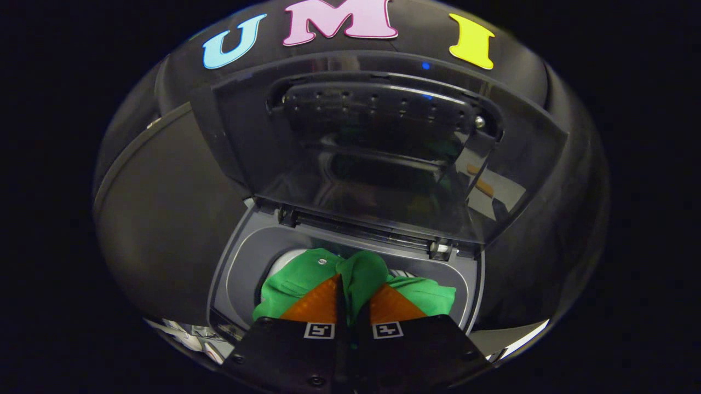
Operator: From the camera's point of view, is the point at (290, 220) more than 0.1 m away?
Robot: Yes
